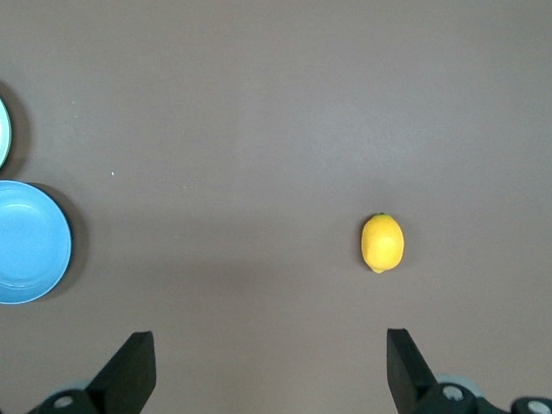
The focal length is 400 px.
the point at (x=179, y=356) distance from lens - 673 millimeters.
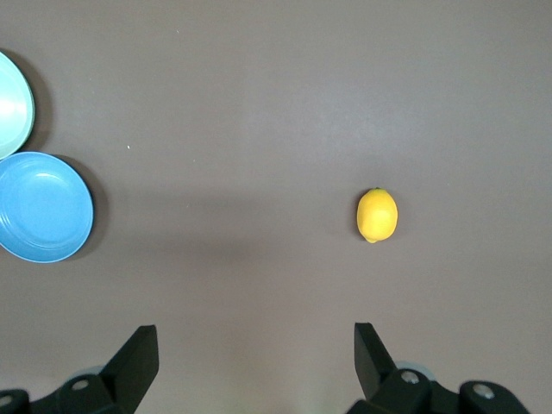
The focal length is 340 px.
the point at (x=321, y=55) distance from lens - 547 millimeters.
